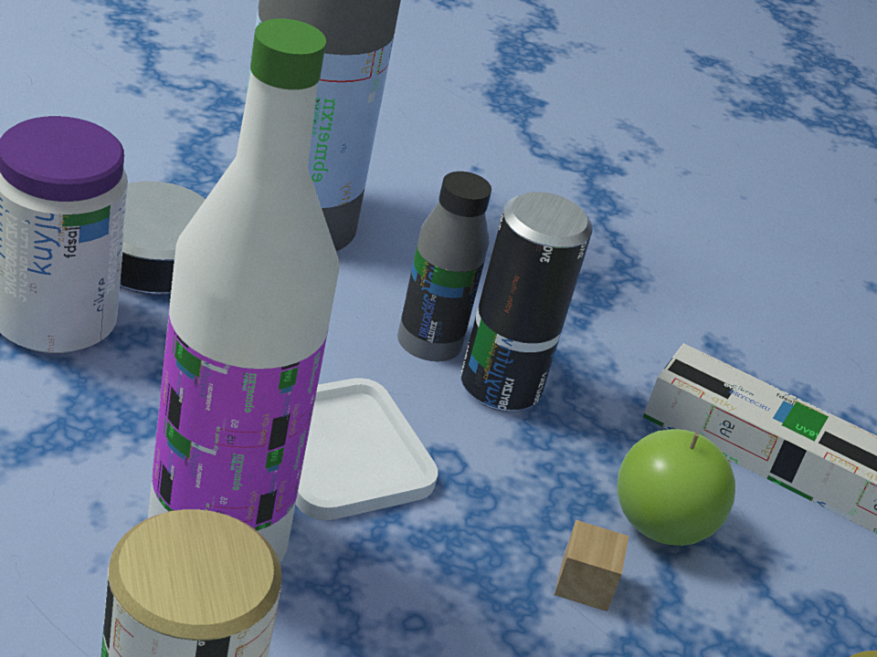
Prompt: Estimate depth: pixel x=824, y=474. Report lengths in m. Use a full sentence.
Response: In this image, the depth of pixel x=824, y=474 is roughly 0.918 m.

Prompt: distance between the bottle seen at x=447, y=269 and the jar seen at x=60, y=233 in m? Reply in plain English.
Response: Straight-line distance, the bottle seen at x=447, y=269 to the jar seen at x=60, y=233: 0.230 m.

Prompt: Order pixel x=248, y=22 and pixel x=155, y=499 by distance to the camera: which is closest? Use a full sentence.
Response: From the camera's viewpoint, the closer of pixel x=248, y=22 and pixel x=155, y=499 is pixel x=155, y=499.

